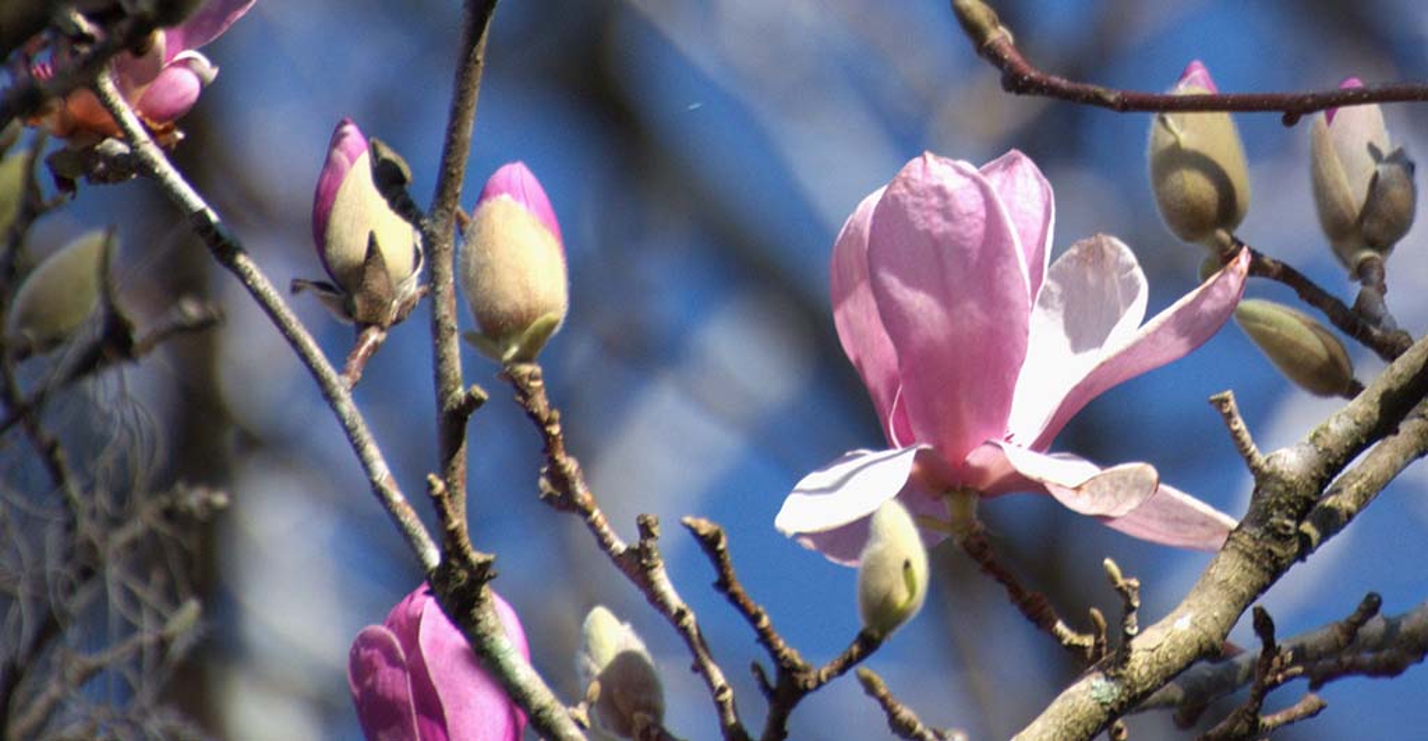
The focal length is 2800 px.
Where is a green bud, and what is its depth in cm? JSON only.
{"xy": [1360, 182], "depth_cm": 81.3}
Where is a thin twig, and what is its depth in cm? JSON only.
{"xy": [275, 313], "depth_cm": 61.7}
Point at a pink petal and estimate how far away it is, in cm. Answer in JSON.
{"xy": [951, 300], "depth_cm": 66.1}
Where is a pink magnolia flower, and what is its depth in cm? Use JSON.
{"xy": [993, 357], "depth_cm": 66.8}
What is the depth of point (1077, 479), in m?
0.64
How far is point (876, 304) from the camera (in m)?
0.67
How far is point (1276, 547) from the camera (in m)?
0.63
